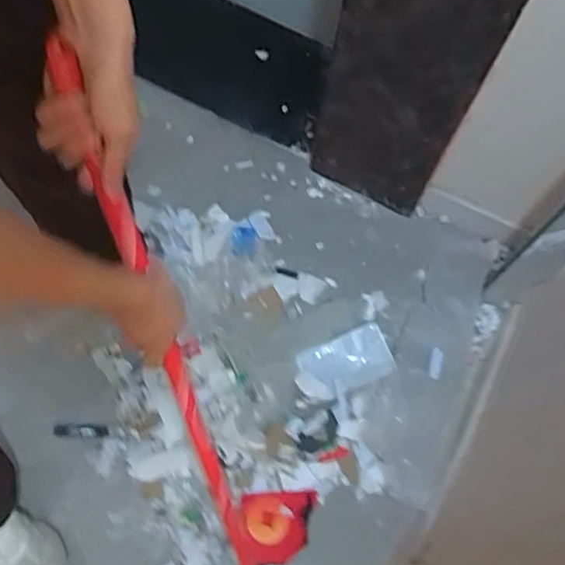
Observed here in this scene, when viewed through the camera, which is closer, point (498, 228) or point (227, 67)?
point (498, 228)

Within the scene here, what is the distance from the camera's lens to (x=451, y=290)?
50.01 inches

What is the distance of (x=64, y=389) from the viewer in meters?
1.128

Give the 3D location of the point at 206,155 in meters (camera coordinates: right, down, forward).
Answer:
(-0.171, -0.286, 1.363)

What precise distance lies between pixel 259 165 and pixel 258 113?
16.0 centimetres

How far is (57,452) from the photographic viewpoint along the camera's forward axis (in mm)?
1091

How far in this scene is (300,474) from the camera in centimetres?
108.2

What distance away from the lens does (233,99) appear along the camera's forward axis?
1458mm

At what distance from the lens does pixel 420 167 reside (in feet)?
3.882

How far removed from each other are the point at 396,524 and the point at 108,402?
22.55 inches

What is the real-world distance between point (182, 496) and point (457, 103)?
0.834 metres

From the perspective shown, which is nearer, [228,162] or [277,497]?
[277,497]

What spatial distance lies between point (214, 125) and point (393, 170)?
440 millimetres

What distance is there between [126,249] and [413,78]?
688 millimetres

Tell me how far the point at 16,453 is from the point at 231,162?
742 millimetres

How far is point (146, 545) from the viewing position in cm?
104.5

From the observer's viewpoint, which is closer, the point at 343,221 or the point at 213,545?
the point at 213,545

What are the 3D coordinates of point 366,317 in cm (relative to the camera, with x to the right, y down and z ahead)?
(17.2, 7.2, 123.6)

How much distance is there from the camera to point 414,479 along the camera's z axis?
1.027 meters

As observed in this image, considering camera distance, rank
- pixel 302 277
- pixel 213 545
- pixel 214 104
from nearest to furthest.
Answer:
pixel 213 545, pixel 302 277, pixel 214 104

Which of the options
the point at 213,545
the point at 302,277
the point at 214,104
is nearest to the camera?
the point at 213,545

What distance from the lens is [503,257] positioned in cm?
128.3

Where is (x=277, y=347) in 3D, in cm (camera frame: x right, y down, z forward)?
(-1.1, 12.7, 117.2)
